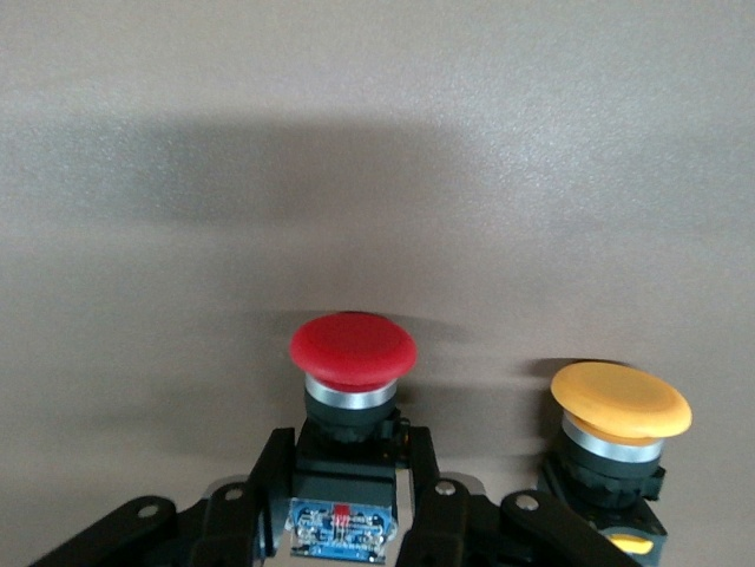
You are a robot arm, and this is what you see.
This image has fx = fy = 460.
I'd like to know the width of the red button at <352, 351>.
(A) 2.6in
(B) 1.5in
(B)
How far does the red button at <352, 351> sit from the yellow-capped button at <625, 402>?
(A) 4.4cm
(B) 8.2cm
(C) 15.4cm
(B)
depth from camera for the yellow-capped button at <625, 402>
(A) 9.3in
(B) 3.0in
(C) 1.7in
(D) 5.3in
(D)
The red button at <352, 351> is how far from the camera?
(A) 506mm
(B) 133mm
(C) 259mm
(B)
